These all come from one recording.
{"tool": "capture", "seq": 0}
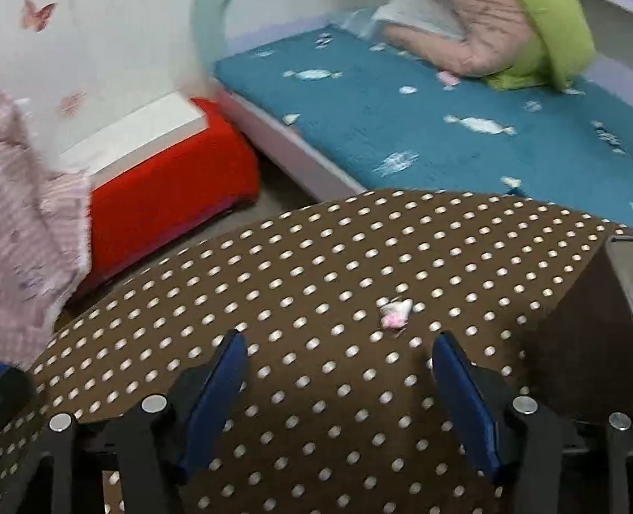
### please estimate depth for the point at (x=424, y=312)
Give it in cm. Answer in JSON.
{"result_cm": 14.6}

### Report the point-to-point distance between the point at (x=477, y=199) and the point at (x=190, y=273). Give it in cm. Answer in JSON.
{"result_cm": 16.2}

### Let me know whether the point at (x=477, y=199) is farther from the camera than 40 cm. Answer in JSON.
{"result": false}

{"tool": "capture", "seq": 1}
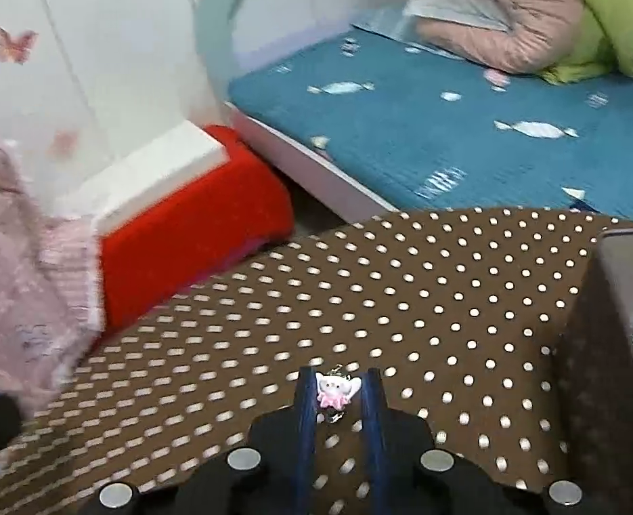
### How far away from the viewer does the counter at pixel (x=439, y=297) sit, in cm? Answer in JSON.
{"result_cm": 18.8}

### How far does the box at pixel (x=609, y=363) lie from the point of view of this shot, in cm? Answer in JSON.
{"result_cm": 9.6}

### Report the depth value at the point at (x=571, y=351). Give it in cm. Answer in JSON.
{"result_cm": 12.7}

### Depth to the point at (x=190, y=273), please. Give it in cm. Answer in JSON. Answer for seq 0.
{"result_cm": 16.9}

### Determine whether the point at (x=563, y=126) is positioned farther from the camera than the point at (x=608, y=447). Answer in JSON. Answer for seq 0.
{"result": true}

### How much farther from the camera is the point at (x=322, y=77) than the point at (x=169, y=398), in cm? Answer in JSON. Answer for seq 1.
{"result_cm": 92.5}

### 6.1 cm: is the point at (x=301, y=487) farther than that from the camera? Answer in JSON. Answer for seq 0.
{"result": true}

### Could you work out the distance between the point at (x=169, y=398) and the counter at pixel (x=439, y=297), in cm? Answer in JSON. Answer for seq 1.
{"result_cm": 13.7}

